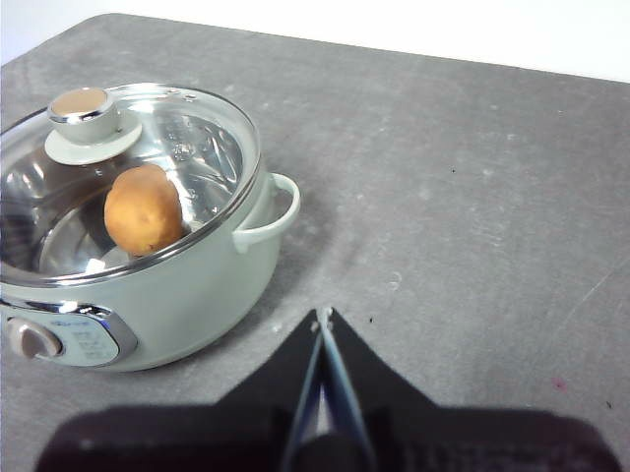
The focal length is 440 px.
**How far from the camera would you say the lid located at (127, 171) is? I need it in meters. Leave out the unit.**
0.404

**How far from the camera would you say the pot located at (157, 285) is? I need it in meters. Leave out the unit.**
0.298

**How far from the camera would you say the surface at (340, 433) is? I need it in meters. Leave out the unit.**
0.101

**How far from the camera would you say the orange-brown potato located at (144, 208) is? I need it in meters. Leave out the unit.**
0.375

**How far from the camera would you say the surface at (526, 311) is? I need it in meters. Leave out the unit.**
0.408

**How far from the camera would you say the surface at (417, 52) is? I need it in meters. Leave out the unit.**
0.759

